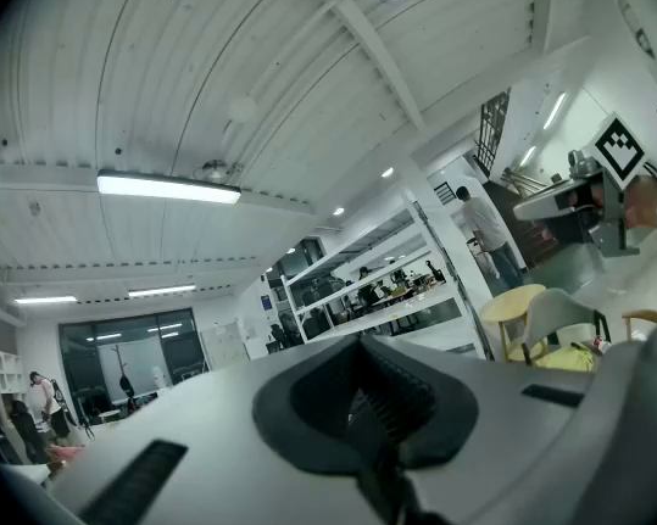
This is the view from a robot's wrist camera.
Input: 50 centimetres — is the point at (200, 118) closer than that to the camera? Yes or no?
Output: no
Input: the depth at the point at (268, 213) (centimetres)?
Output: 270.3
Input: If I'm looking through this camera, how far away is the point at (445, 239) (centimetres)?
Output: 170.2
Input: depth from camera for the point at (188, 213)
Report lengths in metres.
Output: 1.988
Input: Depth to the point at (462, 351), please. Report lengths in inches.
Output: 63.9
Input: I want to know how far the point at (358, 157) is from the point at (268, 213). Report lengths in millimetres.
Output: 1550
